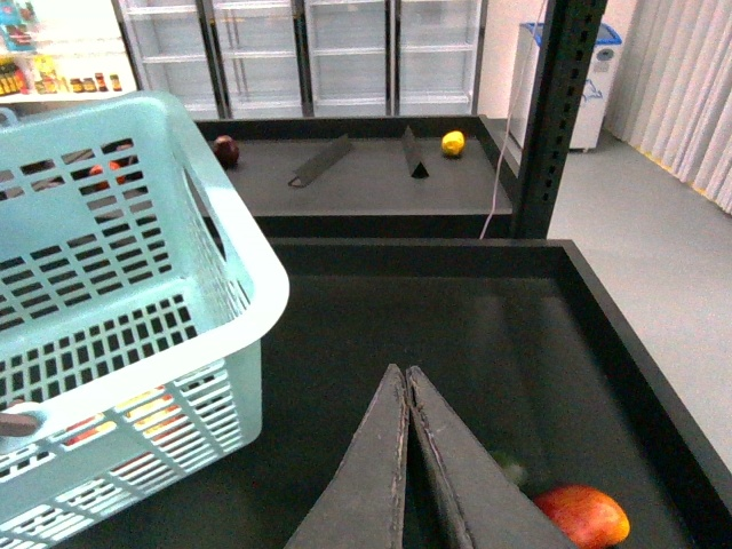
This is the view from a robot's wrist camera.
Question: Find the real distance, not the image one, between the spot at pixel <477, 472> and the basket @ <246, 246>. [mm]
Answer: 198

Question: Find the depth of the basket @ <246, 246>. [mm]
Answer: 243

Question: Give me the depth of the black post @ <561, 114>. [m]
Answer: 0.709

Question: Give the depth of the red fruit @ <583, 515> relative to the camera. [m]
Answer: 0.415

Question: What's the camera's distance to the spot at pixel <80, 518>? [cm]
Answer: 28.1

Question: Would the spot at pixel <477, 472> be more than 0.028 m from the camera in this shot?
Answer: Yes.

